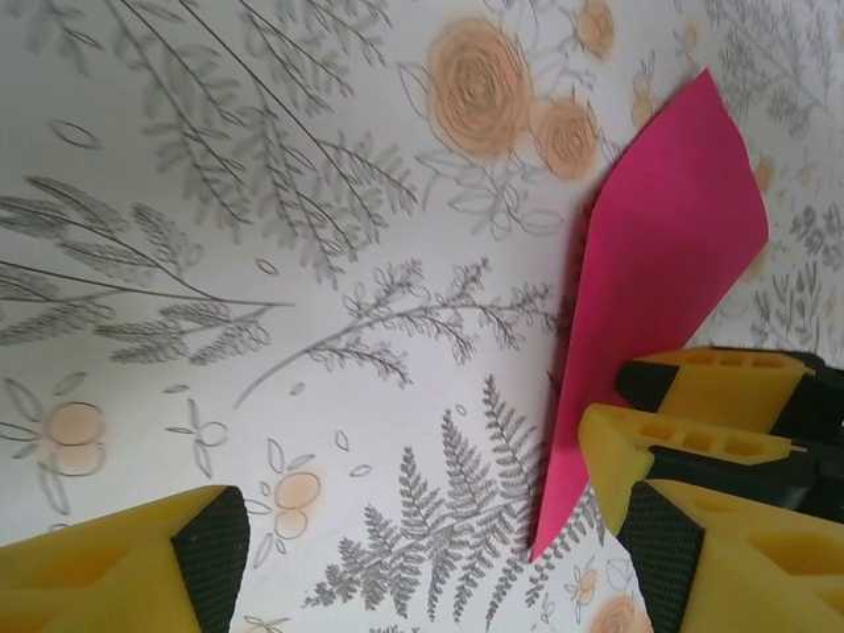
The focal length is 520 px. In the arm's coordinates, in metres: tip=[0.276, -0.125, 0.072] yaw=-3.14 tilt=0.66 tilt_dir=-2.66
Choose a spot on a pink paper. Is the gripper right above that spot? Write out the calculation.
Pink paper: pixel (678, 227)
Where the gripper would land: (312, 413)
Gap right in the image ~ 0.163 m
Gap up in the image ~ 0.050 m
Image right, in the arm's axes = (cos(yaw), sin(yaw)) = (cos(-3.14), sin(-3.14)) = (-1.000, -0.002)
Image up, in the arm's axes = (-sin(yaw), cos(yaw)) = (0.002, -1.000)
Move = gap right * image right + gap up * image up = 0.163 * (-1.000, -0.002) + 0.050 * (0.002, -1.000) = (-0.163, -0.050) m
New position = tip + move = (0.276, -0.125) + (-0.163, -0.050) = (0.113, -0.175) m
Length of the move = sqrt((-0.163)**2 + (-0.050)**2) = 0.170 m
Lined up (within 0.02 m)? 0.170 >= 0.02, so no
